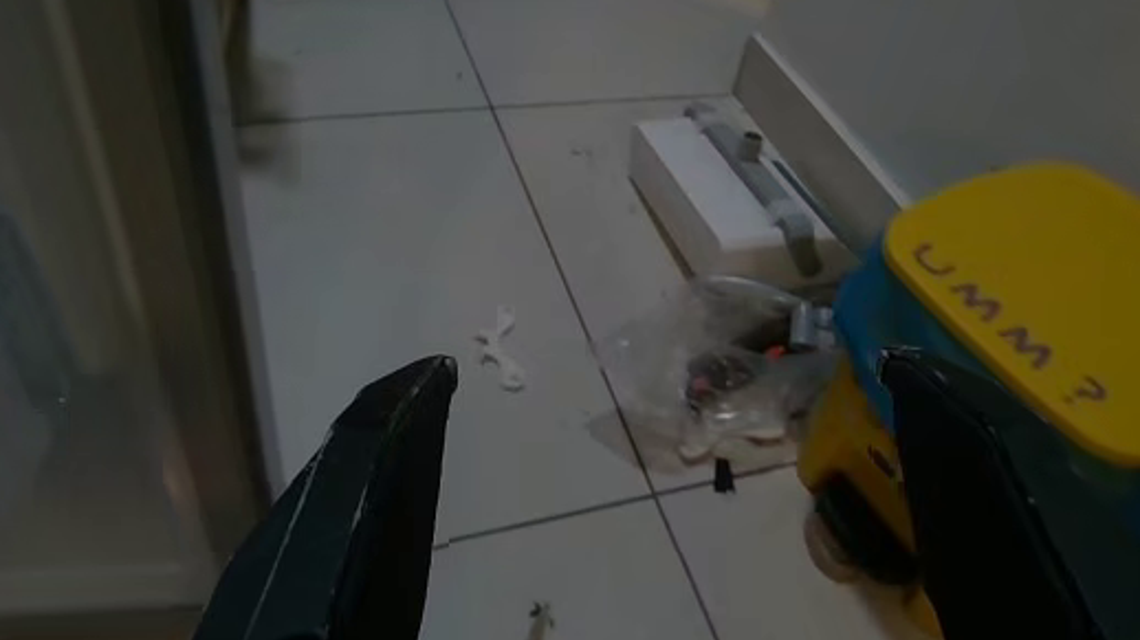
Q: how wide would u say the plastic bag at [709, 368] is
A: 0.226 m
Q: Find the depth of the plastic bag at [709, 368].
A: 0.905 m
